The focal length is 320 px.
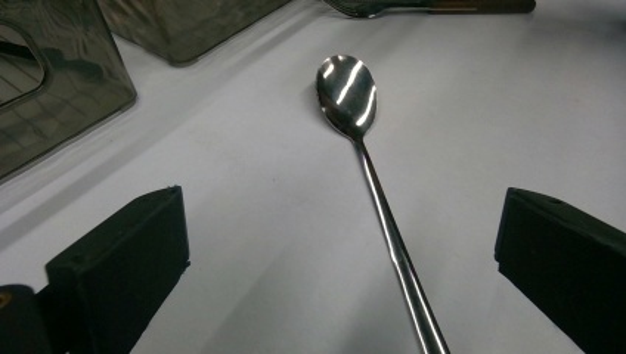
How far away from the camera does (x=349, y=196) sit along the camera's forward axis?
15.4 centimetres

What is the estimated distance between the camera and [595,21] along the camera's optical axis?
0.931ft

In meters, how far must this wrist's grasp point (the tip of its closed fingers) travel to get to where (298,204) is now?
0.040

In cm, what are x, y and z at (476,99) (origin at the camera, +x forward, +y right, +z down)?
(20.6, 10.5, -5.0)

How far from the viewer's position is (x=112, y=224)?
2.73 inches

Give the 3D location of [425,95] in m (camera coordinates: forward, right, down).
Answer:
(0.205, 0.072, -0.053)

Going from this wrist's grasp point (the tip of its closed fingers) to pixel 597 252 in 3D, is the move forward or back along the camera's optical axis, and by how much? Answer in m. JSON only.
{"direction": "back", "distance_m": 0.055}

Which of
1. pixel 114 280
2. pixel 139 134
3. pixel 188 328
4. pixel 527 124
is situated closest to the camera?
pixel 114 280

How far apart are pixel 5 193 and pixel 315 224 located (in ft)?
0.455

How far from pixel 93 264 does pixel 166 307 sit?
73 millimetres

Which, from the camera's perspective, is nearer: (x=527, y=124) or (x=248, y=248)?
(x=248, y=248)

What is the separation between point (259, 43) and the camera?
22.4 centimetres

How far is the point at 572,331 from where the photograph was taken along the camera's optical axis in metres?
0.064

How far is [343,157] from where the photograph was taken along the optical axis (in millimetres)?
169

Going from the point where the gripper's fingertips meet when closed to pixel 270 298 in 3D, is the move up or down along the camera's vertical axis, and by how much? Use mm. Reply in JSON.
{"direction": "down", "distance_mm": 40}

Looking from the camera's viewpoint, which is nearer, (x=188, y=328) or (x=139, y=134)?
(x=188, y=328)

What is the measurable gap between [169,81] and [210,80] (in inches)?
0.96

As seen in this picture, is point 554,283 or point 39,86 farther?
point 39,86

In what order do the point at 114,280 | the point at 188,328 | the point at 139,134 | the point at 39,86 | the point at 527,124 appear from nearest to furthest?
the point at 114,280 < the point at 188,328 < the point at 39,86 < the point at 139,134 < the point at 527,124

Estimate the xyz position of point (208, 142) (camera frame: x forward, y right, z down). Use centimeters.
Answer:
(16.8, -5.5, -1.8)

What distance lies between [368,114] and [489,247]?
9.0cm

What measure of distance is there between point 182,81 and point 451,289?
0.183 m

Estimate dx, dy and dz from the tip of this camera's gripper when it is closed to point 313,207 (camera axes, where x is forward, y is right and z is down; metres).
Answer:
(0.036, -0.009, 0.007)

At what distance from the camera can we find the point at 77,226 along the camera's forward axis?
135 millimetres

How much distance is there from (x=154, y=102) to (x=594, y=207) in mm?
242

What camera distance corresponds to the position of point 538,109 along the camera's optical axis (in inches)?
8.07

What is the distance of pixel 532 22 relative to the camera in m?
0.274
